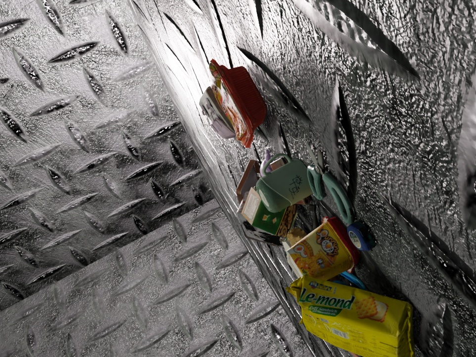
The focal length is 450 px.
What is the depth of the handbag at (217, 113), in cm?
122.6
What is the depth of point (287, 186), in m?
0.928
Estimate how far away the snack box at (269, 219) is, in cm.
117.2
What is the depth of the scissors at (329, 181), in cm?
85.2
